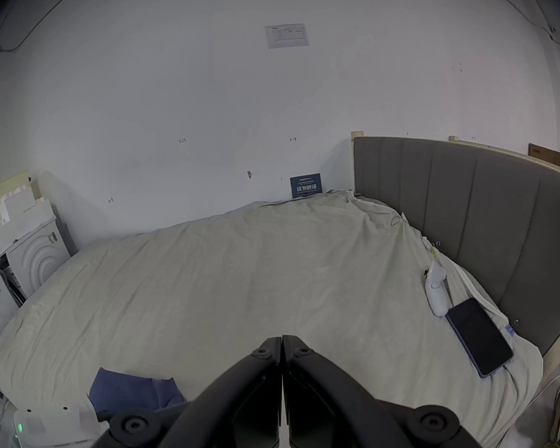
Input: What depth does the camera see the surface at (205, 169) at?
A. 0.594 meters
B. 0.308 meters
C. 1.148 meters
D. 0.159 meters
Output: C.
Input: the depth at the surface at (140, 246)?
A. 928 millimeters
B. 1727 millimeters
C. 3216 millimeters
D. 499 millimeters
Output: A.
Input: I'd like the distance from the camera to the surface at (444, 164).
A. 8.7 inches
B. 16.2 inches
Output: B.
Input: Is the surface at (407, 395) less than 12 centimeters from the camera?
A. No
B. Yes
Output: A.
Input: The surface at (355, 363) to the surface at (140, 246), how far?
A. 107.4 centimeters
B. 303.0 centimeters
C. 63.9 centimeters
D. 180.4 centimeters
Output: A.
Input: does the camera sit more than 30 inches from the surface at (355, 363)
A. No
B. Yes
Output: A.
